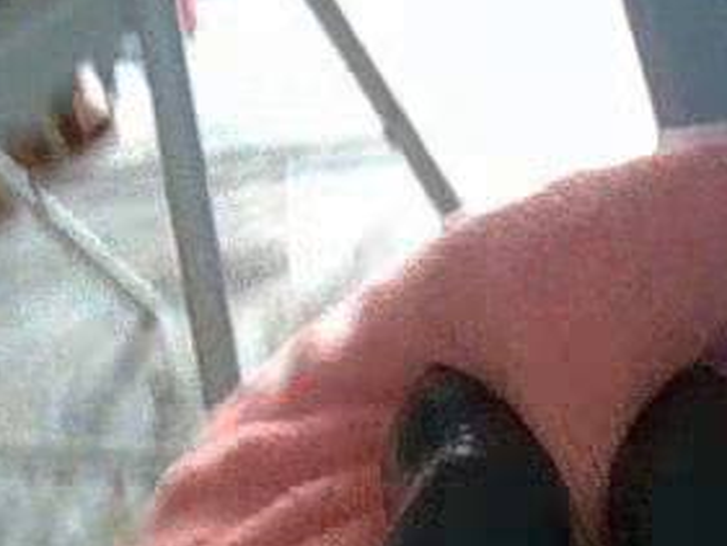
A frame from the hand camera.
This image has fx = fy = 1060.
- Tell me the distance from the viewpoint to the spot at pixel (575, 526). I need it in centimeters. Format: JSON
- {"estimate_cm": 7.5}
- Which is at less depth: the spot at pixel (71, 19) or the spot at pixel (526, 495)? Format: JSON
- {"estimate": "spot at pixel (526, 495)"}
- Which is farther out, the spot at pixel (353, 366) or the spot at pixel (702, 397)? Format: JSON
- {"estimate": "spot at pixel (353, 366)"}
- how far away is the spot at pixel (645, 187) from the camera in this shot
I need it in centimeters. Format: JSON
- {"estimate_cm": 9.0}
